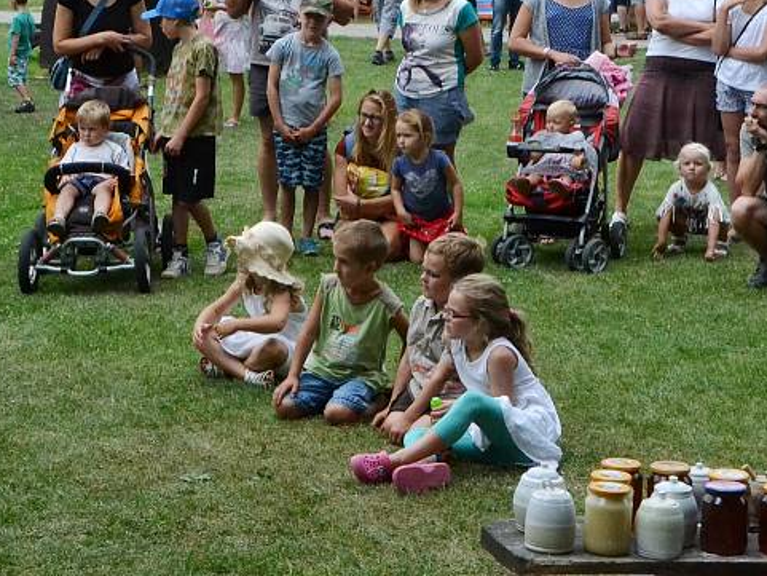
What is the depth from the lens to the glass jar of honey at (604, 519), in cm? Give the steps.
Edges: (608, 481), (608, 557)
Physical size across the view ≈ 21.5 cm
Apparent size = 557 - 481 = 76 px
Focal length ≈ 1850 px
Distance from the camera = focal length · physical size / apparent size = 1850 · 21.5 / 76 = 523.4 cm
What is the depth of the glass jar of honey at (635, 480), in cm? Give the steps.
Edges: (602, 459), (640, 503)
Physical size across the view ≈ 17.4 cm
Apparent size = √((640 - 602)² + (503 - 459)²) = 58 px
Distance from the camera = focal length · physical size / apparent size = 1850 · 17.4 / 58 = 555.0 cm
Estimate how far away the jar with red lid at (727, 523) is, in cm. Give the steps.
Edges: (726, 480), (722, 556)
Physical size across the view ≈ 21.5 cm
Apparent size = √((726 - 722)² + (556 - 480)²) = 76 px
Distance from the camera = focal length · physical size / apparent size = 1850 · 21.5 / 76 = 523.4 cm
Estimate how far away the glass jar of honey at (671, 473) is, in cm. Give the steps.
Edges: (647, 481), (690, 481)
Physical size across the view ≈ 13.0 cm
Apparent size = 690 - 647 = 43 px
Distance from the camera = focal length · physical size / apparent size = 1850 · 13.0 / 43 = 559.3 cm
